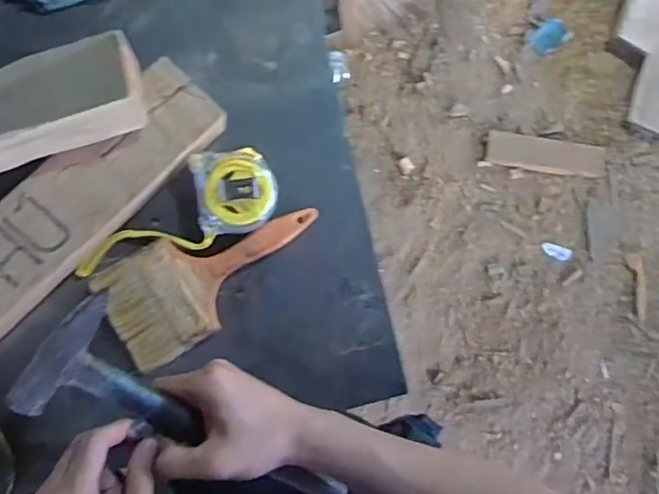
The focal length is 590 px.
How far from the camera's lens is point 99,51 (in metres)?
0.446

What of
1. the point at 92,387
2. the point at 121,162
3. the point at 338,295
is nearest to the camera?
the point at 92,387

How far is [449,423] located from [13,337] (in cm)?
99.6

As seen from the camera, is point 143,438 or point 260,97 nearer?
point 143,438

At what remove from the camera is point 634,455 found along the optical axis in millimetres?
1321

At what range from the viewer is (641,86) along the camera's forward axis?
4.654 ft

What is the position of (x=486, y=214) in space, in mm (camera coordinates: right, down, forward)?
(361, -75, 1366)

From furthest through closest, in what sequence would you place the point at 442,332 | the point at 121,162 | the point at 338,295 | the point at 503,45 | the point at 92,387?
1. the point at 503,45
2. the point at 442,332
3. the point at 338,295
4. the point at 121,162
5. the point at 92,387

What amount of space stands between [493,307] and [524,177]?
313 millimetres

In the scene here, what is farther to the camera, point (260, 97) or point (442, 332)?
point (442, 332)

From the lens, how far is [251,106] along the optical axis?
21.44 inches

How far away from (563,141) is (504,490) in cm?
112.4

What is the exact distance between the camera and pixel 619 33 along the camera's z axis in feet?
4.739

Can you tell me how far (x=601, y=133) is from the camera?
4.766 ft

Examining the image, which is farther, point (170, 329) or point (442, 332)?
point (442, 332)

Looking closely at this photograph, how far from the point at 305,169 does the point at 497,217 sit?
93.1 cm

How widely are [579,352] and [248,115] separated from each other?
42.80 inches

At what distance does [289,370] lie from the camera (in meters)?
0.513

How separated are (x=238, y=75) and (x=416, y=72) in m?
0.928

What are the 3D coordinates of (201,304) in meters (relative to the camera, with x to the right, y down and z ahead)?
(-0.106, 0.048, 0.494)

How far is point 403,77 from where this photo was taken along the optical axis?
137.2 cm

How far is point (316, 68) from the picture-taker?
55.3 cm

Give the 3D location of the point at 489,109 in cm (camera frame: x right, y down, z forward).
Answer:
(38.1, -32.6, 141.0)
